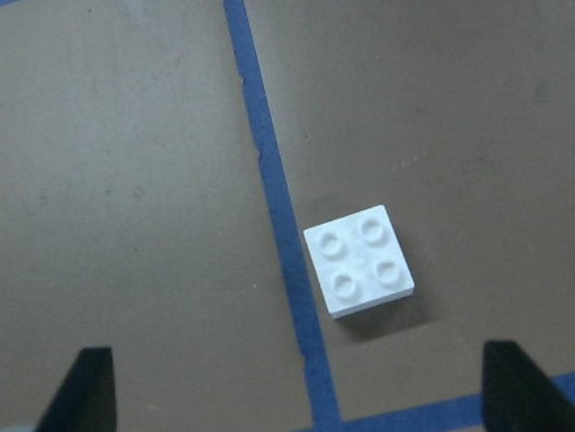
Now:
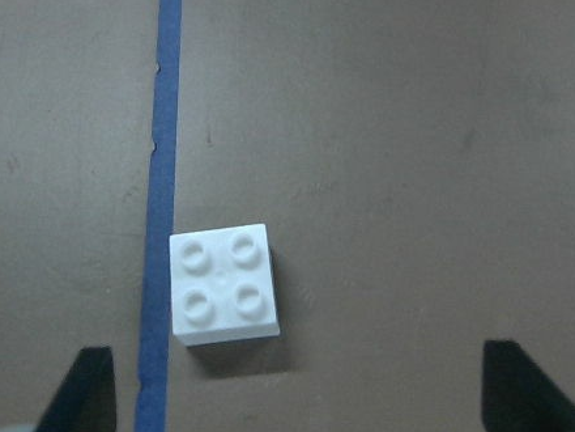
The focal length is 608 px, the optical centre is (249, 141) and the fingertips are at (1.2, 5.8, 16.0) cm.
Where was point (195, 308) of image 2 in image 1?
[343, 288]
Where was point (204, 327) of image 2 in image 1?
[355, 302]
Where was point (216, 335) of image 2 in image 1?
[364, 306]
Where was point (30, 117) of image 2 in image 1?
[140, 147]
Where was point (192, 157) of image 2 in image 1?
[296, 155]
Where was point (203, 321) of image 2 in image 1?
[353, 297]
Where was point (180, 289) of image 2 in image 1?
[327, 275]
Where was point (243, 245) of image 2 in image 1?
[370, 227]
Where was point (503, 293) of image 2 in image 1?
out of view
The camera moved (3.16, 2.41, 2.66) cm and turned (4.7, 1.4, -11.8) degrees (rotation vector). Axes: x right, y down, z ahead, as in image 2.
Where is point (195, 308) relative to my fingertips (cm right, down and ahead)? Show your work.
Match in image 1: (343, 288)
Lens distortion: small
With the camera's turn undone = (343, 288) rotated by (-4.7, -1.4, 11.8) degrees = (292, 356)
Disparity in x = 292 - 195 = 97 px
Pixels from centre = 292 - 249 = 43 px
Depth = (focal length × move right - pixels from centre × move ahead) / disparity = (608 × 3.16 - 43 × 2.66) / 97 = (1921.28 - 114.38) / 97 = 1806.9 / 97 = 18.6 cm
Right of the camera = (x - centre x) × depth / focal length = (195 - 249) × 18.6 / 608 = -1.7 cm
Down from the camera = (y - centre y) × depth / focal length = (308 - 141) × 18.6 / 608 = 5.1 cm
Offset = (right, down, depth) - fingertips = (-1.7, 5.1, 18.6) - (1.2, 5.8, 16.0) = (-2.9, -0.7, 2.6) cm
Is that point where the fingertips would close? no
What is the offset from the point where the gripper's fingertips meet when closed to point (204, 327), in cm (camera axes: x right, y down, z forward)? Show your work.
Match in image 1: (355, 302)
Lens distortion: small
With the camera's turn undone = (355, 302) rotated by (-4.7, -1.4, 11.8) degrees = (301, 373)
Disparity in x = 301 - 204 = 97 px
Pixels from centre = 301 - 249 = 52 px
Depth = (focal length × move right - pixels from centre × move ahead) / disparity = (608 × 3.16 - 52 × 2.66) / 97 = (1921.28 - 138.32) / 97 = 1782.96 / 97 = 18.4 cm
Right of the camera = (x - centre x) × depth / focal length = (204 - 249) × 18.4 / 608 = -1.4 cm
Down from the camera = (y - centre y) × depth / focal length = (327 - 141) × 18.4 / 608 = 5.6 cm
Offset = (right, down, depth) - fingertips = (-1.4, 5.6, 18.4) - (1.2, 5.8, 16.0) = (-2.6, -0.2, 2.4) cm
Is that point where the fingertips would close? no
